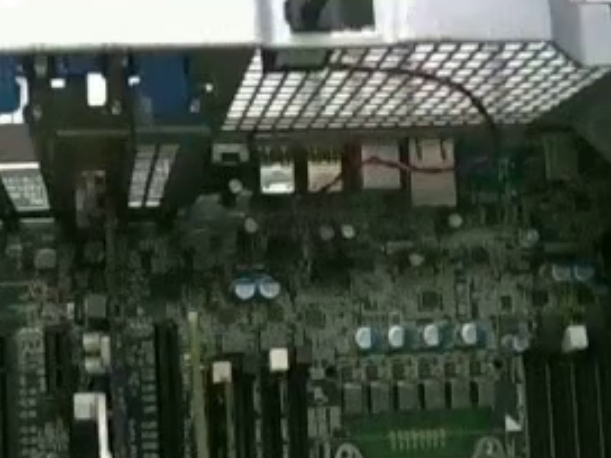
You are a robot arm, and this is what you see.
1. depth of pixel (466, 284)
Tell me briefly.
Along the camera's viewing axis, pixel (466, 284) is 36.4cm out.
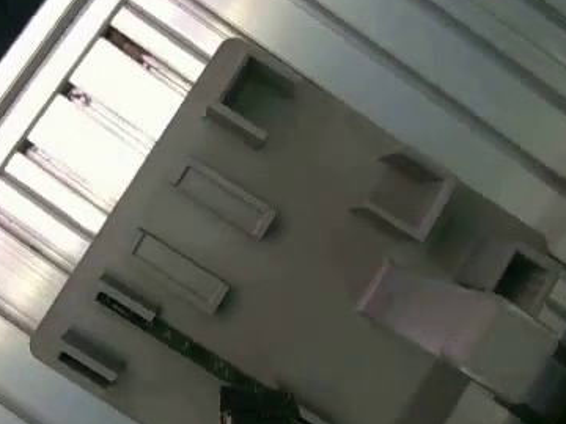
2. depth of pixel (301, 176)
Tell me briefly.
Along the camera's viewing axis, pixel (301, 176) is 34.5cm out.
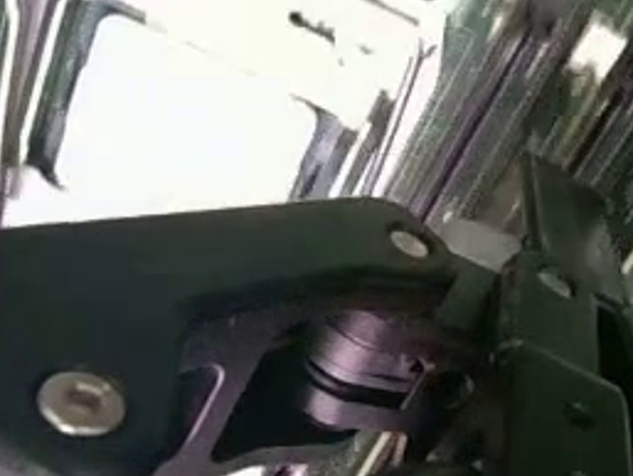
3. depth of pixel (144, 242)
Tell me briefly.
Along the camera's viewing axis, pixel (144, 242) is 9.8cm out.
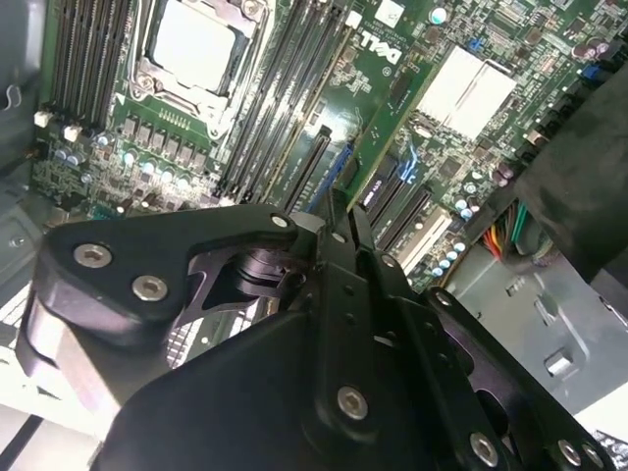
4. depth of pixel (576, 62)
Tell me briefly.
Along the camera's viewing axis, pixel (576, 62) is 22.6cm out.
